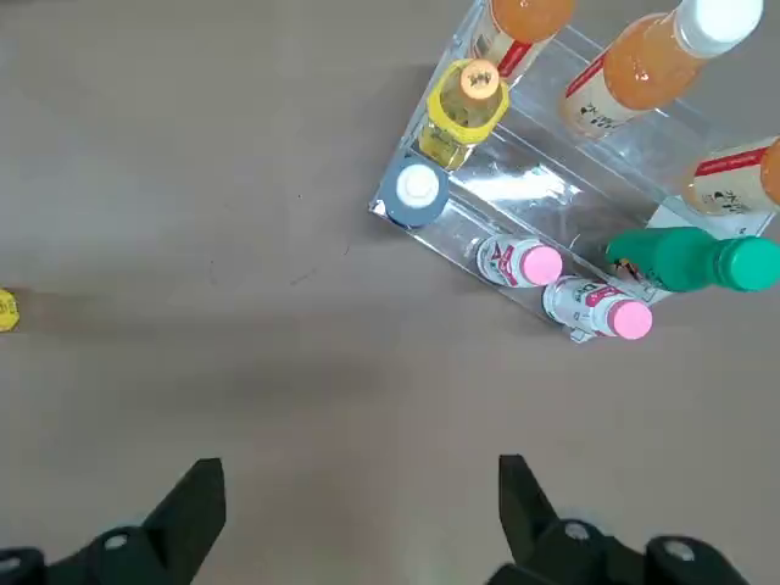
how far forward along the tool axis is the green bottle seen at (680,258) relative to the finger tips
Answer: 28.9 cm
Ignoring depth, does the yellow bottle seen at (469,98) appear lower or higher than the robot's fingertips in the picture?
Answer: higher
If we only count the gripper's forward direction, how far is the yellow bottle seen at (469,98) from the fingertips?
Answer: 21.1 cm
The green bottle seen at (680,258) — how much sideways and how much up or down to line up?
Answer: right: 27.6 cm, then up: 5.5 cm
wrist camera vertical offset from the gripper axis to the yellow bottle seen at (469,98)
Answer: up: 17.5 cm
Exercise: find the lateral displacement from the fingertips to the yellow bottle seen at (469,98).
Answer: right: 6.5 cm
